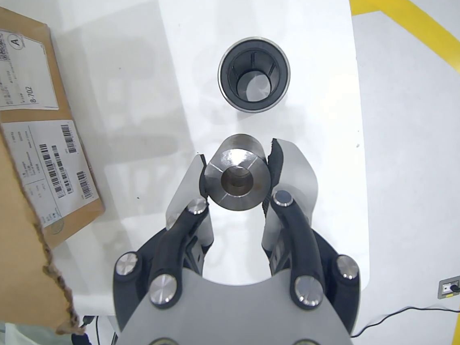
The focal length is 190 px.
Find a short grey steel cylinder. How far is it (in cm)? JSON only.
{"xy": [239, 179], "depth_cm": 10.4}
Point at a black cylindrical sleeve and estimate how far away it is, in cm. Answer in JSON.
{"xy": [254, 76], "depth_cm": 19.9}
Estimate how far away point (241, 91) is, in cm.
20.4
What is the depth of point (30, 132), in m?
0.171
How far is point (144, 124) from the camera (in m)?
0.221
